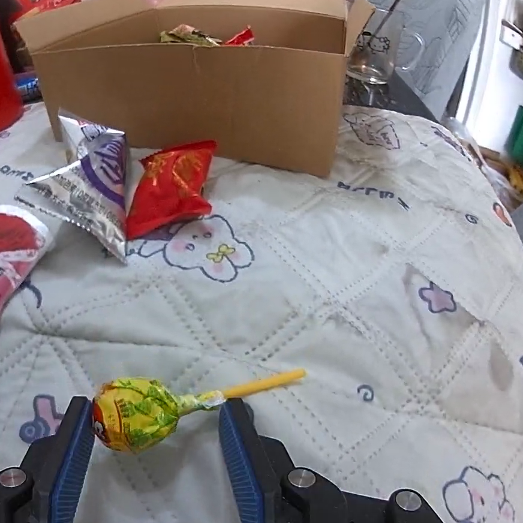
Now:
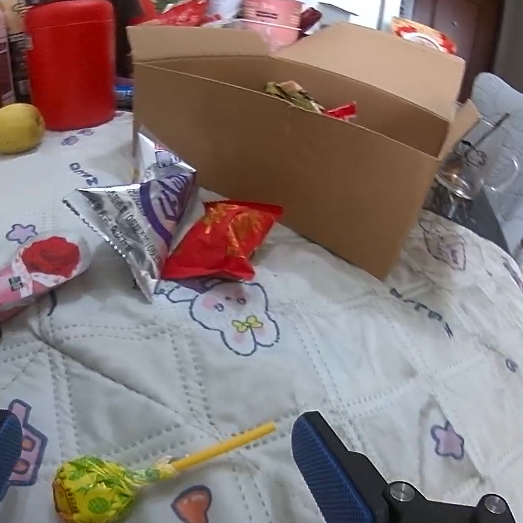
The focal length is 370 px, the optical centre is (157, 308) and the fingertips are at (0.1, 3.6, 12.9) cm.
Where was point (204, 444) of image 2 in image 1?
[226, 367]
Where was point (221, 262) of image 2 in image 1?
[177, 206]
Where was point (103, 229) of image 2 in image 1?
[60, 211]
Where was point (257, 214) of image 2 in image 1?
[194, 153]
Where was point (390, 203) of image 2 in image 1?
[313, 108]
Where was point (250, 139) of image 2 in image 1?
[164, 89]
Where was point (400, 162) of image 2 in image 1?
[311, 69]
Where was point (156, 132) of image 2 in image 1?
[75, 110]
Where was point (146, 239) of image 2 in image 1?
[102, 207]
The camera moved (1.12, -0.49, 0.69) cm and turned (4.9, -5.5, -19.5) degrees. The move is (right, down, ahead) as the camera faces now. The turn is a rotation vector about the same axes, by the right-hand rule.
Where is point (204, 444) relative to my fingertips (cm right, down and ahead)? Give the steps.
Match in image 1: (226, 367)
Lens distortion: small
Without the rotation = (226, 367) rotated by (-4.9, 5.5, 19.5) degrees = (234, 428)
Disparity in x = 234 − 204 = 30 px
Pixels from centre = 234 − 157 = 77 px
Depth = (focal length × move right − pixels from centre × move ahead) ÷ disparity = (370 × 1.12 − 77 × 0.69) ÷ 30 = (414.4 − 53.13) ÷ 30 = 361.27 ÷ 30 = 12.0 cm
Right of the camera ≈ 1.6 cm
Down from the camera ≈ 4.6 cm
From the fingertips = (right, down, depth) − fingertips = (1.6, 4.6, 12.0) − (0.1, 3.6, 12.9) = (1.5, 1.0, -0.9) cm
Between the fingers? yes
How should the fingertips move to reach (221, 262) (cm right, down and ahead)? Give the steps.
Match in image 1: (177, 206)
Lens distortion: small
Without the rotation = (177, 206) rotated by (-4.9, 5.5, 19.5) degrees = (239, 256)
Disparity in x = 239 − 221 = 18 px
Pixels from centre = 239 − 157 = 82 px
Depth = (focal length × move right − pixels from centre × move ahead) ÷ disparity = (370 × 1.12 − 82 × 0.69) ÷ 18 = (414.4 − 56.58) ÷ 18 = 357.82 ÷ 18 = 19.9 cm
Right of the camera = (x − centre x) × depth ÷ focal length = (221 − 157) × 19.9 ÷ 370 = 3.4 cm
Down from the camera = (y − centre y) × depth ÷ focal length = (262 − 308) × 19.9 ÷ 370 = -2.5 cm
From the fingertips = (right, down, depth) − fingertips = (3.4, -2.5, 19.9) − (0.1, 3.6, 12.9) = (3.3, -6.1, 7.0) cm
Between the fingers? no
